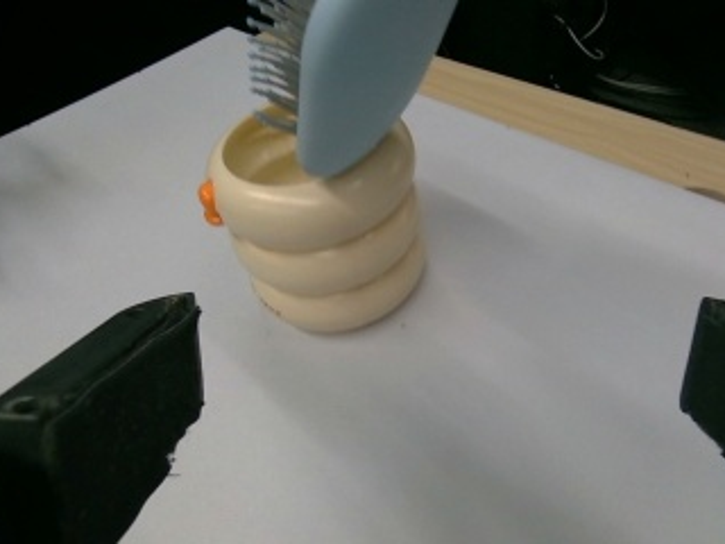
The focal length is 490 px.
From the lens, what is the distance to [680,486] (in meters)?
0.195

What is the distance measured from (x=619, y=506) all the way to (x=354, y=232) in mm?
160

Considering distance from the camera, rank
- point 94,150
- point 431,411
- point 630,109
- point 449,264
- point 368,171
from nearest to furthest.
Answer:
point 368,171, point 431,411, point 449,264, point 94,150, point 630,109

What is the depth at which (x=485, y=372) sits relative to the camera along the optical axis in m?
0.245

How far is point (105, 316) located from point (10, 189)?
0.682 ft

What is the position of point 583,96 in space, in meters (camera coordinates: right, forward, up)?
(0.732, 1.581, 0.580)

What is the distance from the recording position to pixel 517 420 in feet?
0.742

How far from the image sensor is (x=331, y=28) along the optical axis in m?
0.128

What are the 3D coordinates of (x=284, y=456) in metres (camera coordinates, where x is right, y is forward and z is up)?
(-0.037, 0.235, -0.088)

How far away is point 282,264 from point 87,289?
0.594 feet

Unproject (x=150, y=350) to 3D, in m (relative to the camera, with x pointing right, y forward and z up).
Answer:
(-0.030, 0.071, -0.011)

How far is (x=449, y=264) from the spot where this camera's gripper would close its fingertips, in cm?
18.9

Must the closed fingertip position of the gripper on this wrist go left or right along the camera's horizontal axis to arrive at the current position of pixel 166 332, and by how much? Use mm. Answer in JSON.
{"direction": "left", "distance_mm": 45}

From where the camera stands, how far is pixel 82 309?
325 mm

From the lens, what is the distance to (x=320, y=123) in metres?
0.162

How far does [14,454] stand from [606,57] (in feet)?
6.139

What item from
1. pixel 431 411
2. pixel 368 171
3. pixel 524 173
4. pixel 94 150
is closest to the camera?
pixel 368 171

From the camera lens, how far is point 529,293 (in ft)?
0.893

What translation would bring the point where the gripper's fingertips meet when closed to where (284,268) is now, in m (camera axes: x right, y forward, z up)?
(-0.051, 0.121, 0.010)

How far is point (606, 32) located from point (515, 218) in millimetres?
1462

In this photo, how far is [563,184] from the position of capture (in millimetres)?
327

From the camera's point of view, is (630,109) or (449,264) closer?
(449,264)

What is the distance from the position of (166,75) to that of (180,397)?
54.8 cm

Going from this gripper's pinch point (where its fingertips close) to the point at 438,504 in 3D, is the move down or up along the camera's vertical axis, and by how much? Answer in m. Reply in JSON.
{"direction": "down", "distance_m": 0.091}

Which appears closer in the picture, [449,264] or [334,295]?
[334,295]

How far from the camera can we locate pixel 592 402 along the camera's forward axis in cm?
22.5

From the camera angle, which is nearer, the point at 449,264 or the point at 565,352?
the point at 565,352
